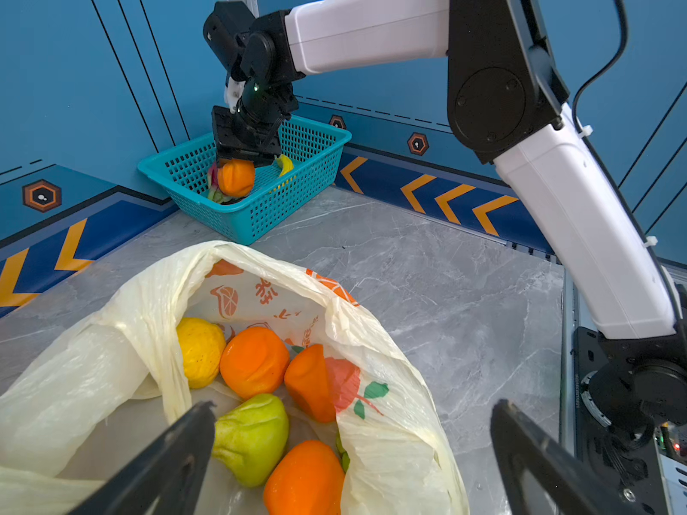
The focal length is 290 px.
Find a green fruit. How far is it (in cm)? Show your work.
Location: (253, 430)
Endpoints: (230, 412), (279, 460)
Apparent size = √((279 − 230)² + (460 − 412)²) = 69 px
Real size ≈ 6.1 cm
Distance = focal length × real size / apparent size = 290 × 6.1 / 69 = 25.6 cm
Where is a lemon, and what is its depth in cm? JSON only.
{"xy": [202, 338], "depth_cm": 32.7}
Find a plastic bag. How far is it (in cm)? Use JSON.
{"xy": [70, 424], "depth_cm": 16.8}
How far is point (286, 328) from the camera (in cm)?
32.0
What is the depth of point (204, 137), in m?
0.608
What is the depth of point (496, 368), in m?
0.373
